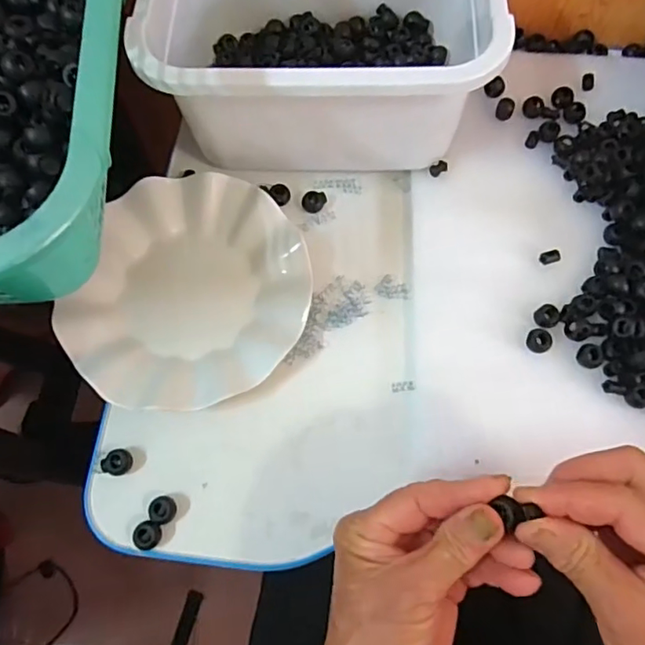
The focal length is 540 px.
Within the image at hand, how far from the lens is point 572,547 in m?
0.254

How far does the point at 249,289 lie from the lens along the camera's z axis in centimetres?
42.3

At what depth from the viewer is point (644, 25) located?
507mm

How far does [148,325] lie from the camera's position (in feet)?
1.355

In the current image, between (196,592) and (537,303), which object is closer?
(537,303)

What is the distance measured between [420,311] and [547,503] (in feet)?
0.611

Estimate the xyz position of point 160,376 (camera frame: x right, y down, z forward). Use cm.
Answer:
(-11.6, 3.9, 39.0)

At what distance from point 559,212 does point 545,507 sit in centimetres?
27.0

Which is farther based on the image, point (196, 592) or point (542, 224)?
point (196, 592)

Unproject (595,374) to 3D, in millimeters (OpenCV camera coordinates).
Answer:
(196, 37, 391)

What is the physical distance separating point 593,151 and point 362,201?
19.3 cm

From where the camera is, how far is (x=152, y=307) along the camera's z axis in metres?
0.420

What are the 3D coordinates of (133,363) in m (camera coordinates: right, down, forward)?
(-0.137, 0.030, 0.394)

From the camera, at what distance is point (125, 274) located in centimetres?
42.4

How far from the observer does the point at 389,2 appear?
0.478 metres

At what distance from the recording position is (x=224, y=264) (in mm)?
433

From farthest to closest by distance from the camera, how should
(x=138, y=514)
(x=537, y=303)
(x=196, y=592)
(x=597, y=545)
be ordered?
(x=196, y=592) > (x=537, y=303) > (x=138, y=514) > (x=597, y=545)

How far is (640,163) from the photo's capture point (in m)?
0.433

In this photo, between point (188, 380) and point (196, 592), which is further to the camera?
point (196, 592)

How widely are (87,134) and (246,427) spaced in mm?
224

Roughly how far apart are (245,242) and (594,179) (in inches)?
11.02

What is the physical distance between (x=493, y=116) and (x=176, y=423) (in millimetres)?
362

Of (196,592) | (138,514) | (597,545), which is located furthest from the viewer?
(196,592)
